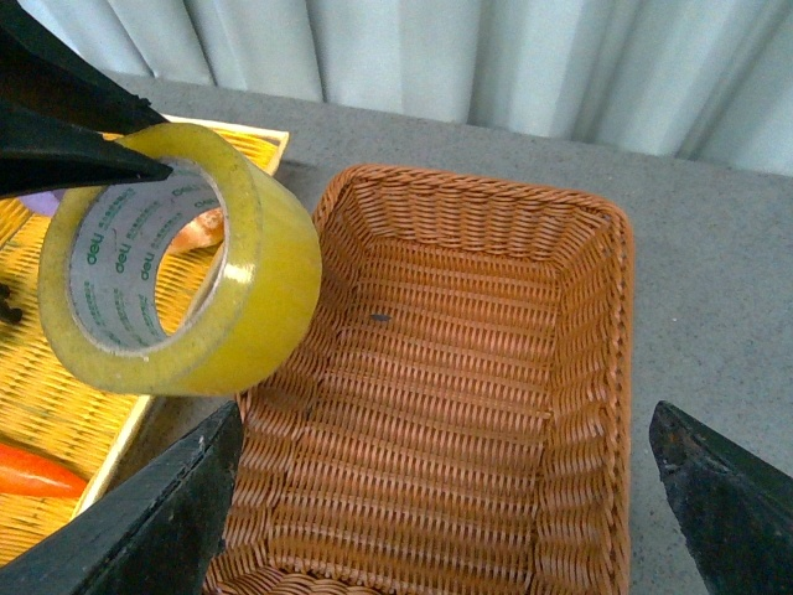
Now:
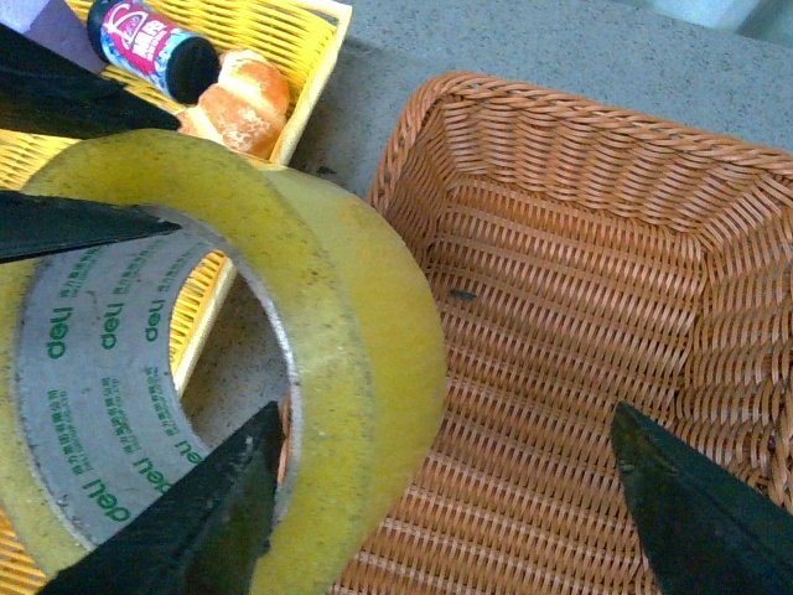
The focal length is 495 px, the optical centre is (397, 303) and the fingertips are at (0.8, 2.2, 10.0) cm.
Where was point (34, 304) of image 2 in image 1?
[84, 225]
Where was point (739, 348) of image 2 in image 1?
[583, 327]
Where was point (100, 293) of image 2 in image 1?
[119, 233]
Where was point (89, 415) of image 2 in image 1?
[105, 304]
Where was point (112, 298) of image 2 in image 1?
[124, 239]
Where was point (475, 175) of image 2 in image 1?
[385, 237]
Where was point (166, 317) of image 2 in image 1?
[155, 268]
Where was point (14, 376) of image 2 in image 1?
[68, 265]
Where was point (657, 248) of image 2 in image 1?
[523, 273]
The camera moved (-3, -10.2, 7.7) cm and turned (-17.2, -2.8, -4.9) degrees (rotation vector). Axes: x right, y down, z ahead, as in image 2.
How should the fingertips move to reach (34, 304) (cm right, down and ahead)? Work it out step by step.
Match in image 1: (84, 225)
Lens distortion: small
With the camera's turn undone = (84, 225) rotated by (17.2, 2.8, 4.9) degrees = (101, 36)
Shift in y = 36 - 304 = -268 px
Pixels from centre = 36 - 303 = -267 px
Depth = (focal length * move down - pixels from centre * move ahead) / shift = (495 * (-10.2) - (-267) * 7.7) / (-268) = (-5049 - (-2055.9)) / (-268) = -2993.1 / (-268) = 11.2 cm
Right of the camera = (x - centre x) * depth / focal length = (34 - 397) * 11.2 / 495 = -8.2 cm
Down from the camera = (y - centre y) * depth / focal length = (304 - 303) * 11.2 / 495 = 0.0 cm
From the fingertips = (right, down, depth) - fingertips = (-8.2, 0.0, 11.2) - (0.8, 2.2, 10.0) = (-9.0, -2.2, 1.2) cm
Between the fingers? no
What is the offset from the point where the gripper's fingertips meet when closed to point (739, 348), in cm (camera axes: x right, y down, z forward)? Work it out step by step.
Match in image 1: (583, 327)
Lens distortion: small
With the camera's turn undone = (583, 327) rotated by (17.2, 2.8, 4.9) degrees = (620, 193)
Shift in y = 193 - 348 = -155 px
Pixels from centre = 193 - 303 = -110 px
Depth = (focal length * move down - pixels from centre * move ahead) / shift = (495 * (-10.2) - (-110) * 7.7) / (-155) = (-5049 - (-847)) / (-155) = -4202 / (-155) = 27.1 cm
Right of the camera: about 19.0 cm
Down from the camera: about 2.5 cm
From the fingertips = (right, down, depth) - fingertips = (19.0, 2.5, 27.1) - (0.8, 2.2, 10.0) = (18.2, 0.3, 17.1) cm
Between the fingers? no
